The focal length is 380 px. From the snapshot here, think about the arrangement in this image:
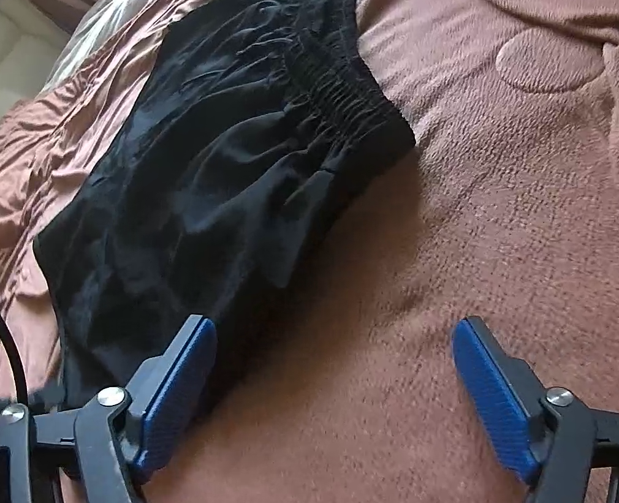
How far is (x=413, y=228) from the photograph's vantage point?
181 millimetres

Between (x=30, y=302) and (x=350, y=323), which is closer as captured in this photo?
(x=350, y=323)

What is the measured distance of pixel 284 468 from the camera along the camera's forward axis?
162mm

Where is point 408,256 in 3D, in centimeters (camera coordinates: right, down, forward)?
(4.5, 0.2, 17.6)

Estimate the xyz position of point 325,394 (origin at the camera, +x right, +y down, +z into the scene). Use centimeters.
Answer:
(0.6, 6.4, 17.0)

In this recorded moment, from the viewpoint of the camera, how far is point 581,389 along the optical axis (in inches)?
4.27

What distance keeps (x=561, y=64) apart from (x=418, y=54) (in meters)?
0.098

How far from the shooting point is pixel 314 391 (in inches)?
6.82

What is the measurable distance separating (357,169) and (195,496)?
19.8 centimetres

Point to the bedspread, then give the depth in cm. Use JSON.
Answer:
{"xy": [583, 176], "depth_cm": 13.9}

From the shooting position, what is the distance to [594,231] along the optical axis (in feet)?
0.419

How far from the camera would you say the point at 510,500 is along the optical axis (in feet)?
0.342

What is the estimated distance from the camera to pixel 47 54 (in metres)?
1.285

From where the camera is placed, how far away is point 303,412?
171mm

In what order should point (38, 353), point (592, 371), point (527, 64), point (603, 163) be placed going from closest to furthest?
point (592, 371), point (603, 163), point (527, 64), point (38, 353)

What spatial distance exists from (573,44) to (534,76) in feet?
0.117

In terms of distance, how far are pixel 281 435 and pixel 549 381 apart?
0.388 ft

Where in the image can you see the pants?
[228, 164]

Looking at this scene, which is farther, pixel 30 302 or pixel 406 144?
pixel 30 302
